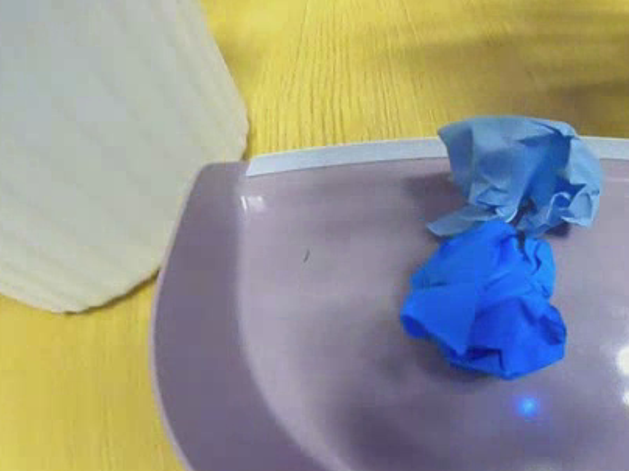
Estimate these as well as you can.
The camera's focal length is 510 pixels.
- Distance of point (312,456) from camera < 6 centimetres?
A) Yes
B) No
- B
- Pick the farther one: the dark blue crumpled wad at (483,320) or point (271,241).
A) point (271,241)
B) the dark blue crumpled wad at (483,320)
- A
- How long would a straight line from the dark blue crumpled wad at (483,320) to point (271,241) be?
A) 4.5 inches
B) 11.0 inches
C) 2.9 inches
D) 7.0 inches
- C
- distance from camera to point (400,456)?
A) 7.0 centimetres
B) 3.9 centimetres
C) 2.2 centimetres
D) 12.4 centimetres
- D
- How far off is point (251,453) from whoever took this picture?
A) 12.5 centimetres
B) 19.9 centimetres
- A
